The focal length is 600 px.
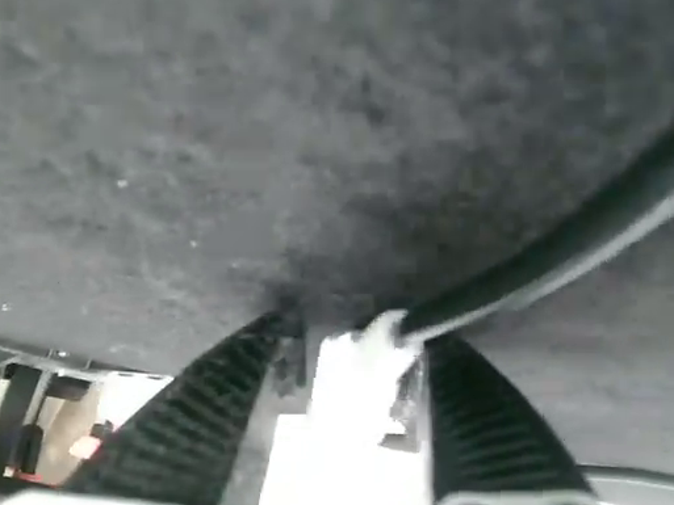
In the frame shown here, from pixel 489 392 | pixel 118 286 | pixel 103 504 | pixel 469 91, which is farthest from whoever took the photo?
pixel 118 286

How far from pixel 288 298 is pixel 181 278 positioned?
0.072ft

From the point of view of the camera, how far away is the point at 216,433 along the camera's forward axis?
0.094 metres

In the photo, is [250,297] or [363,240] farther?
[250,297]

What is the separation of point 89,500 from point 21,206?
51mm

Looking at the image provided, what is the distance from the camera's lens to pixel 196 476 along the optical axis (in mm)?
87

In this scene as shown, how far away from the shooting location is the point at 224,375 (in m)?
0.106

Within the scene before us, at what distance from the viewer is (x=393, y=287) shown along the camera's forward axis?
10.2 cm

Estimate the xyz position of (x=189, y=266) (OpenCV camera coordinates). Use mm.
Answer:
(-28, 3, 112)

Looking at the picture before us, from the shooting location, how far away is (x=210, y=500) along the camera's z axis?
83 millimetres

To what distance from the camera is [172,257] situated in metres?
0.110

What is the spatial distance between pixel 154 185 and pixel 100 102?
0.71 inches

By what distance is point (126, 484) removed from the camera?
0.084m

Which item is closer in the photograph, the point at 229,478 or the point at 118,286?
the point at 229,478

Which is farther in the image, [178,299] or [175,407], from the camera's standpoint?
[178,299]

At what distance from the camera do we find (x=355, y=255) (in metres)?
0.093

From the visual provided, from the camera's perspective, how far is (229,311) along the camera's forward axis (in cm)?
13.4

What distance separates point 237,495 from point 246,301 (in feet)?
0.142

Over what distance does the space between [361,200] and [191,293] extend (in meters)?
0.063

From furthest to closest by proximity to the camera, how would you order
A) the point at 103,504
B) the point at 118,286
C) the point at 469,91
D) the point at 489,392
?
the point at 118,286 > the point at 489,392 > the point at 103,504 > the point at 469,91

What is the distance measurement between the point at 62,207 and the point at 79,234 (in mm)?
10

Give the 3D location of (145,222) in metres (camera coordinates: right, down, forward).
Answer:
(-0.031, -0.005, 0.098)

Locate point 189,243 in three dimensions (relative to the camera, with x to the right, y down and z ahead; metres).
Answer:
(-0.025, -0.002, 0.102)
